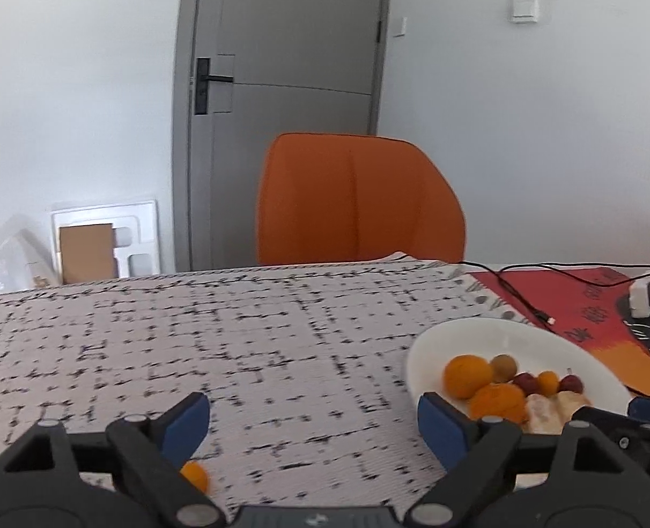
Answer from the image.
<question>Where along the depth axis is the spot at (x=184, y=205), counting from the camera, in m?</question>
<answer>About 1.571m.</answer>
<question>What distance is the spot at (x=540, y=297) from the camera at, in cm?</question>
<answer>About 51.9cm from the camera.</answer>
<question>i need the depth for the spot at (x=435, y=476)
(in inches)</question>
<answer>Somewhere near 8.8in.</answer>
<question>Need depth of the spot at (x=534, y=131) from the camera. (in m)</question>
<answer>About 0.936m from the camera.</answer>
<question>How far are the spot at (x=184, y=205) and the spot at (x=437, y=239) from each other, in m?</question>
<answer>Straight line: 1.120m.</answer>
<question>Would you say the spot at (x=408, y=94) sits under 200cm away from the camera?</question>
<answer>yes</answer>
